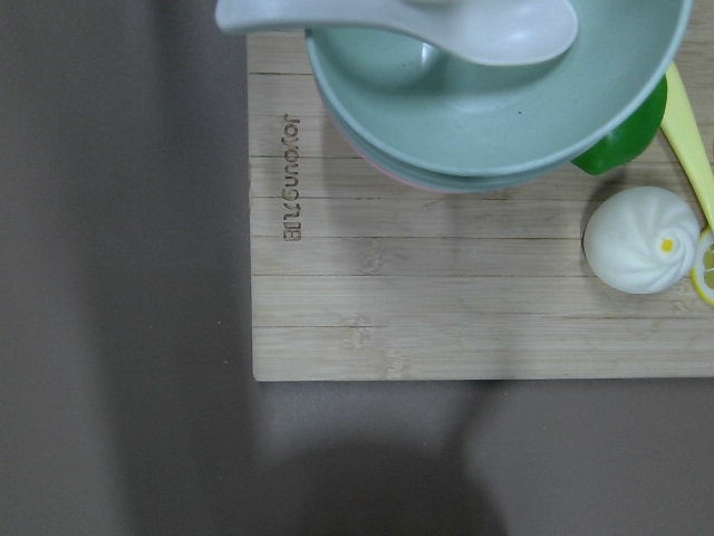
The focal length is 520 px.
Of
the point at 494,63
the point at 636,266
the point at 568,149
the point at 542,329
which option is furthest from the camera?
the point at 542,329

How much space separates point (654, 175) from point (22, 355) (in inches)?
15.50

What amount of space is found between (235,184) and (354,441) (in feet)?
0.580

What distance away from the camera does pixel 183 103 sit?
30.1 centimetres

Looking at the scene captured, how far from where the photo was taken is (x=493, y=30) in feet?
0.718

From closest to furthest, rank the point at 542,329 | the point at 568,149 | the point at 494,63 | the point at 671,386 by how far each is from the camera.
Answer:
the point at 568,149, the point at 494,63, the point at 542,329, the point at 671,386

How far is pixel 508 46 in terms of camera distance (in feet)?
0.719

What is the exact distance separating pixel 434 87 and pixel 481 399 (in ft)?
0.643

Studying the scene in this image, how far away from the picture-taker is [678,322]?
31.4 cm

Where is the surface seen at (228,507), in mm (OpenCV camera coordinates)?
(-84, 155, 332)

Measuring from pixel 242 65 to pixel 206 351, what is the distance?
0.565ft

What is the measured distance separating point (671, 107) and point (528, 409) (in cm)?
19.7

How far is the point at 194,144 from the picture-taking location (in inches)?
11.96

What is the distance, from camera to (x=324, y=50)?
0.201 m

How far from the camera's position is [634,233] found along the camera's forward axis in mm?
274

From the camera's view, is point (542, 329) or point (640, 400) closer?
point (542, 329)

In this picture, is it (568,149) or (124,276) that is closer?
(568,149)

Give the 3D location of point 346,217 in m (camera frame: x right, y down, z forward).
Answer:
(-0.007, -0.028, 0.297)

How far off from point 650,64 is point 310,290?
19.7cm

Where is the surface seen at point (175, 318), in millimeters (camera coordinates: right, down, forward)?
(-112, 32, 315)

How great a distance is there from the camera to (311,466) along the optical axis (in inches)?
13.02

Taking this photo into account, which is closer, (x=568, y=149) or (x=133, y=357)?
(x=568, y=149)

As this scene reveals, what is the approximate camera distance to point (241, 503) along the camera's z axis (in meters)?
0.332
